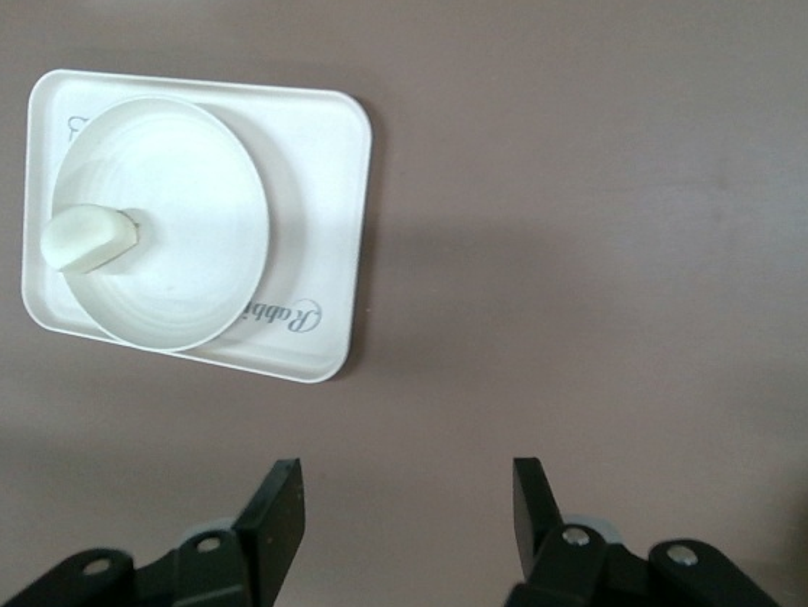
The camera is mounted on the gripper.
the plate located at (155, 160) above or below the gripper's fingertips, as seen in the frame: above
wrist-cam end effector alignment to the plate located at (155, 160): 220 mm left and 122 mm up
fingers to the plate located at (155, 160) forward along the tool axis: 306 mm
